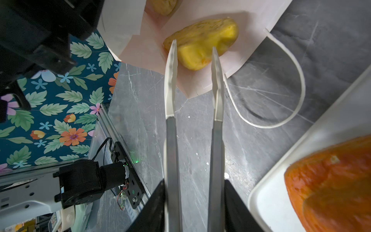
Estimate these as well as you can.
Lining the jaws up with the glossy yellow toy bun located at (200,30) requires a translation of 0.4 inches to the right and 4.0 inches up.
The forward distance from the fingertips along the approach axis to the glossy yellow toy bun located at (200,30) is 5.5 inches.
